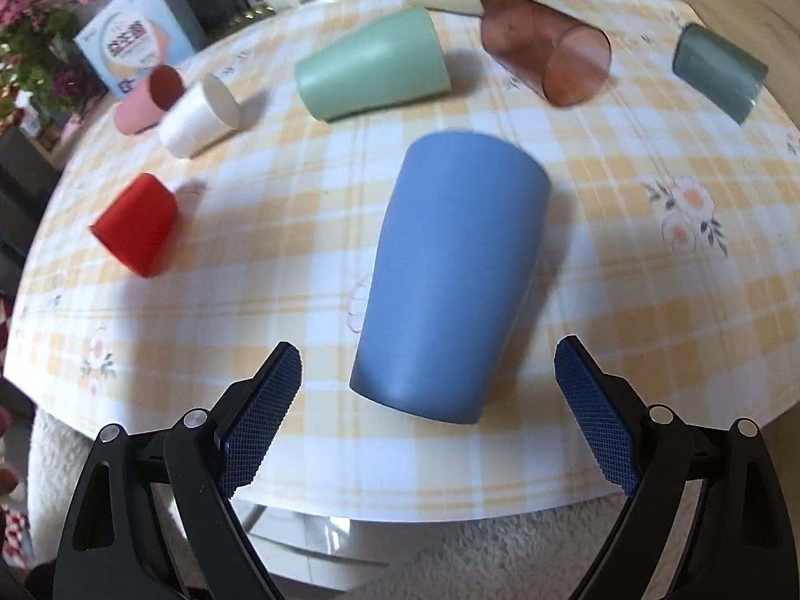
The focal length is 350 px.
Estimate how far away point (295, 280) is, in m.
0.190
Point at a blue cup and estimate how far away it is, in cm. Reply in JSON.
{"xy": [452, 275], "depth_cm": 11.8}
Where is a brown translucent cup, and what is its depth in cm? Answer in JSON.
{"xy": [548, 46], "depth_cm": 18.2}
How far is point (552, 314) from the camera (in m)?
0.162
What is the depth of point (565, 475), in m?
0.124
